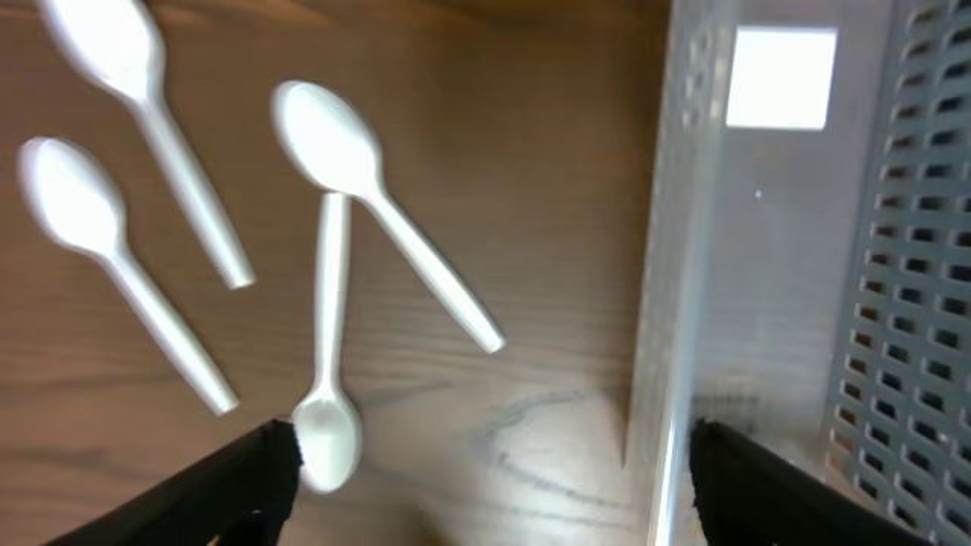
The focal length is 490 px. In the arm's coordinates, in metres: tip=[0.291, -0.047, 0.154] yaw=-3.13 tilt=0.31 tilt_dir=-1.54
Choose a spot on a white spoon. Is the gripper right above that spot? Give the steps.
White spoon: pixel (76, 203)
Going straight down, the gripper lands at: (488, 292)
Offset right in the picture ≈ -0.211 m
Offset up in the picture ≈ 0.044 m
Picture right, in the arm's axes = (cos(yaw), sin(yaw)) = (cos(-3.13), sin(-3.13)) = (-1.000, -0.012)
Picture up, in the arm's axes = (-sin(yaw), cos(yaw)) = (0.012, -1.000)
Move = offset right * picture right + offset up * picture up = -0.211 * (-1.000, -0.012) + 0.044 * (0.012, -1.000) = (0.212, -0.041) m
New position = tip + move = (0.291, -0.047) + (0.212, -0.041) = (0.503, -0.088) m
Length of the move = sqrt(0.212^2 + (-0.041)^2) = 0.216 m
Lined up (within 0.02 m)? 0.216 >= 0.02, so no
